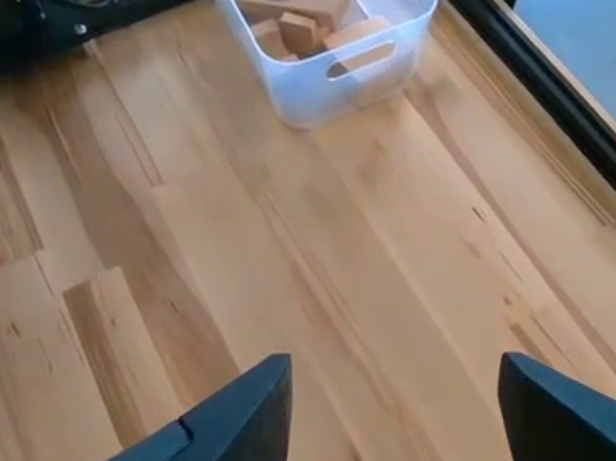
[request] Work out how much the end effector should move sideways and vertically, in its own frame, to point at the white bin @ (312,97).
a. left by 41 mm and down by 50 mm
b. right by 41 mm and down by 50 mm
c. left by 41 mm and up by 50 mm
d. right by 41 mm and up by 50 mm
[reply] c
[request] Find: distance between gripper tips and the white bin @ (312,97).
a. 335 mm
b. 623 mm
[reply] a
